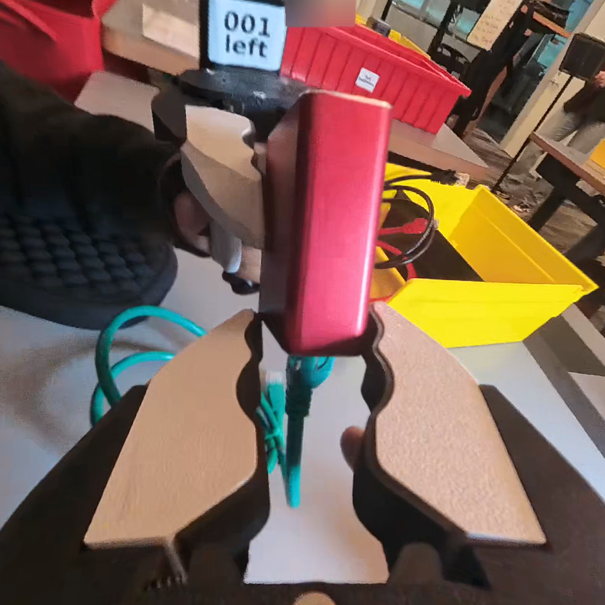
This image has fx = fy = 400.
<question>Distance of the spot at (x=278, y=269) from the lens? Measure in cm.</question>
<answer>~11.5 cm</answer>
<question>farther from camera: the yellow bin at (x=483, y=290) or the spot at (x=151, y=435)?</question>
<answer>The yellow bin at (x=483, y=290)</answer>
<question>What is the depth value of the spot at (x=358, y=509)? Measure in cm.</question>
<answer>~7.3 cm</answer>
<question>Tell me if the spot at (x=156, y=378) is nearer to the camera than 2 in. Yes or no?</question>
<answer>No</answer>
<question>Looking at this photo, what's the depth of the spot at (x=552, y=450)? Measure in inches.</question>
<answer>~2.9 in</answer>
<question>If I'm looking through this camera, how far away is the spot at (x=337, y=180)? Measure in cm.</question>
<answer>~10.1 cm</answer>
